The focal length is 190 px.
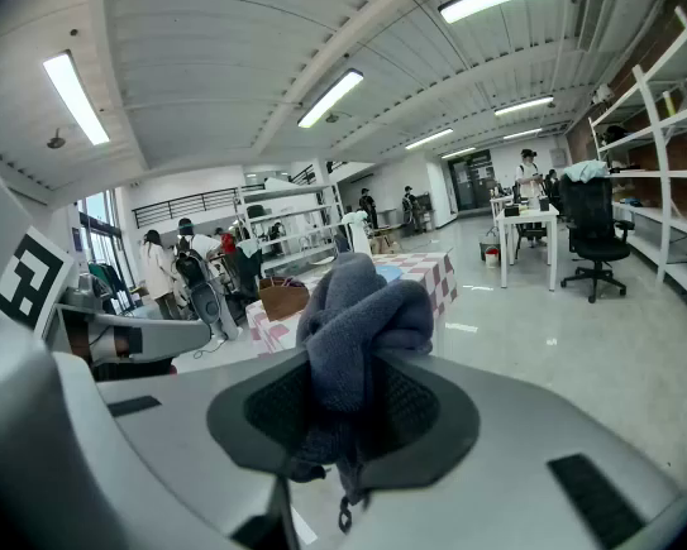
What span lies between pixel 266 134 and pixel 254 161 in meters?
0.71

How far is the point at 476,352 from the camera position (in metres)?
1.17

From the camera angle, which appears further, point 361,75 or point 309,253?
point 309,253

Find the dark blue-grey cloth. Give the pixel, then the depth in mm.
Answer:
(363, 314), 94 mm

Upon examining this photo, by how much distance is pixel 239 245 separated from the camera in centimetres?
226.8

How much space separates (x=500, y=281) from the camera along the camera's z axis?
1836mm

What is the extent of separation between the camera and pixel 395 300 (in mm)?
100

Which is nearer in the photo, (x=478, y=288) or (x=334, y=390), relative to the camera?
(x=334, y=390)

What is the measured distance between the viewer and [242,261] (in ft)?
7.61

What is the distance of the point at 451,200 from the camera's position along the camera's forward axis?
5.04m

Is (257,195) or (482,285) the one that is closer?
(482,285)

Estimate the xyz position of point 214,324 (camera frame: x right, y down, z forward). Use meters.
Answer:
(-1.580, 0.636, 2.105)

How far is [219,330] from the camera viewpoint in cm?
214.4

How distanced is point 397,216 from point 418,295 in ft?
18.12

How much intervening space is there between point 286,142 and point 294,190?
101.4cm

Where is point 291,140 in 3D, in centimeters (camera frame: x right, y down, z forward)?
(-102.1, -255.6, 309.6)

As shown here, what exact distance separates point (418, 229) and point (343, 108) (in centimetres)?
376.9

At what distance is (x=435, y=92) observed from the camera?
81.03 inches
